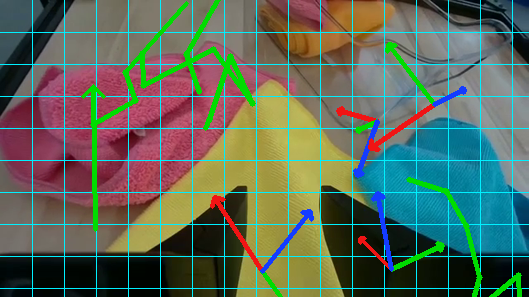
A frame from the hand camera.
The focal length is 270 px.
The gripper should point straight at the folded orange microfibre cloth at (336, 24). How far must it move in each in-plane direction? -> The move is 3.0 inches right and 3.3 inches up.
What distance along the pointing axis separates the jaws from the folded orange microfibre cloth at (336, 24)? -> 10.1 inches forward.
